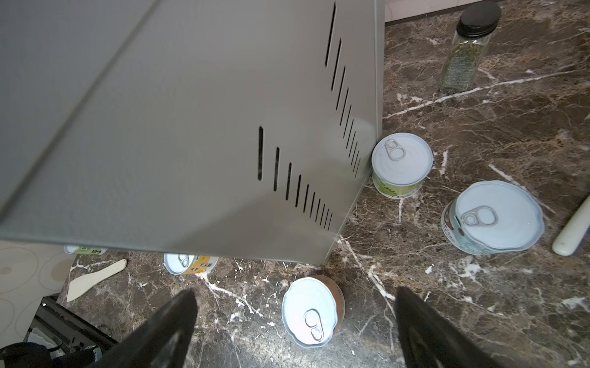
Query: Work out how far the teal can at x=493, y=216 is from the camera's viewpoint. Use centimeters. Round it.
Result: about 23 cm
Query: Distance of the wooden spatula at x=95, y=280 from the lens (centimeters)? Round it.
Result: about 51 cm
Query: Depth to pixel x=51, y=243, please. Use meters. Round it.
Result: about 0.05 m
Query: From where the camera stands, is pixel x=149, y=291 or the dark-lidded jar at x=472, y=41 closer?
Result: the dark-lidded jar at x=472, y=41
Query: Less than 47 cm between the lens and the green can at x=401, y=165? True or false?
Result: true
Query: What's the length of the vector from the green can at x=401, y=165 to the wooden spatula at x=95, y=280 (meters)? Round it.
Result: about 0.73 m
